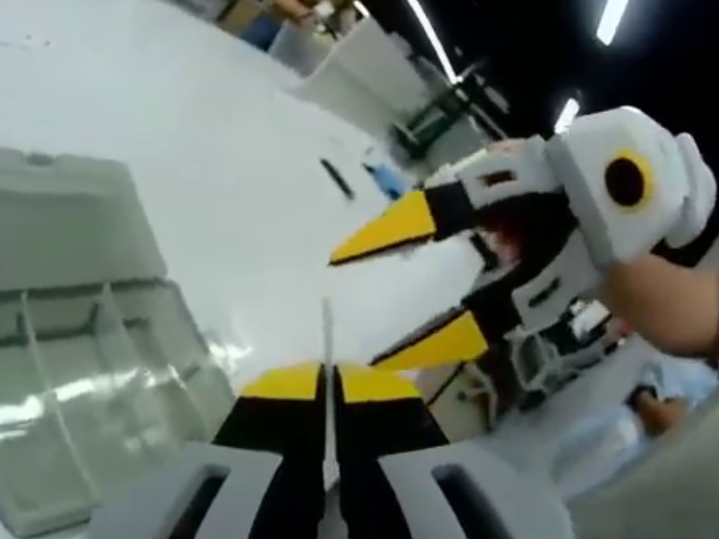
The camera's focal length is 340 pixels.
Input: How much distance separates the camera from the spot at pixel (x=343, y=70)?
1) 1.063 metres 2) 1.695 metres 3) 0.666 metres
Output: 1)
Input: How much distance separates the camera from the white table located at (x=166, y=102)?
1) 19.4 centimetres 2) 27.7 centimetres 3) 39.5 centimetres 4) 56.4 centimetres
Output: 3)
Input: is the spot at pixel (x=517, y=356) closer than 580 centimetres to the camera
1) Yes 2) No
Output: 1)
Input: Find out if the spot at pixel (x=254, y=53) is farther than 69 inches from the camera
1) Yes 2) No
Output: 2)
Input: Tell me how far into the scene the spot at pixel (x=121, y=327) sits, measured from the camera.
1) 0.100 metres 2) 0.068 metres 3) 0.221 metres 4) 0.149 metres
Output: 4)
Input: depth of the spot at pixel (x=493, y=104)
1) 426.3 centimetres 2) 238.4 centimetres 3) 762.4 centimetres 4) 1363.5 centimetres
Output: 1)
